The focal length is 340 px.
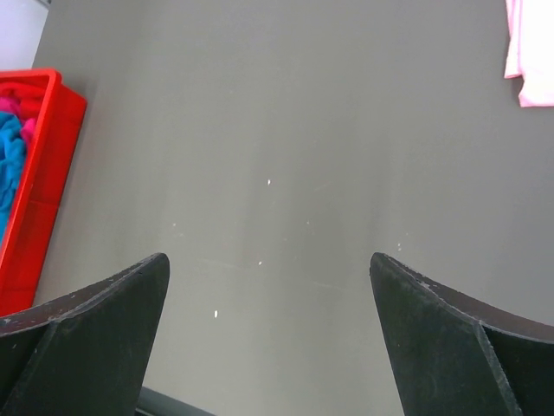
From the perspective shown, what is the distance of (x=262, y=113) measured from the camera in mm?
479

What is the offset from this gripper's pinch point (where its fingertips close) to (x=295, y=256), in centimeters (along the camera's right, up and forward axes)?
(2.7, -3.7, 27.2)

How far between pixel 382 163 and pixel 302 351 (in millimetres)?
242

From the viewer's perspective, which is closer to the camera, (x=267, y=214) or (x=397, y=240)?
(x=397, y=240)

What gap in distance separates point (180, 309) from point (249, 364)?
122mm

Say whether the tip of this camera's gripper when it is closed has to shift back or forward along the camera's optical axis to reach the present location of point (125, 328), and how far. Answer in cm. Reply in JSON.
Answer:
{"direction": "back", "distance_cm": 4.4}

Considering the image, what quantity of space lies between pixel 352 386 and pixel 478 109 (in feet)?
1.114

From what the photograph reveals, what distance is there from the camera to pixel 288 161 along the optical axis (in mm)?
450

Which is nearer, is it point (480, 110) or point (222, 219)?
point (480, 110)

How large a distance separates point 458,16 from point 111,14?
0.607 m

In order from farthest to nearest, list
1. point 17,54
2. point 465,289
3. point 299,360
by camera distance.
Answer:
1. point 17,54
2. point 299,360
3. point 465,289

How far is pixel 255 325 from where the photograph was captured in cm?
42.2

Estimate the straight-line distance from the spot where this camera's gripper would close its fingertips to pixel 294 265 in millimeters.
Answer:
276

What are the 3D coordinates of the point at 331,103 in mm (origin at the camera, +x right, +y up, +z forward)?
(72, 141, 445)

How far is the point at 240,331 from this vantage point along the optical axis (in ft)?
1.402

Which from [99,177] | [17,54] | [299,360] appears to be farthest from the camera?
[17,54]

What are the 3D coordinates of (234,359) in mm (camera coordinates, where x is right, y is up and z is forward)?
(-54, -186, 423)

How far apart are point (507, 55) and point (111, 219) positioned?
1.914 ft

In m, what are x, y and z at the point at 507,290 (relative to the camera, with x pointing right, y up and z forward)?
(0.232, -0.080, 0.337)

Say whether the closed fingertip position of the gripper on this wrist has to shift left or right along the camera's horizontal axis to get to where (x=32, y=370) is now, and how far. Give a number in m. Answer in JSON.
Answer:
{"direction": "left", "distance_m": 0.043}

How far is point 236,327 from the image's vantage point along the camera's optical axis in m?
0.430

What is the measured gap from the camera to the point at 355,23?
45.7 centimetres

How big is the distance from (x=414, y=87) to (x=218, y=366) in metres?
0.424

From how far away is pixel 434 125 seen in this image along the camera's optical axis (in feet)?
1.293

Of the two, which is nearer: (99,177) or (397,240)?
(397,240)

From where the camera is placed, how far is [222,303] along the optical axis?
0.443m

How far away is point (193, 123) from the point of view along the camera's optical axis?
0.520 metres
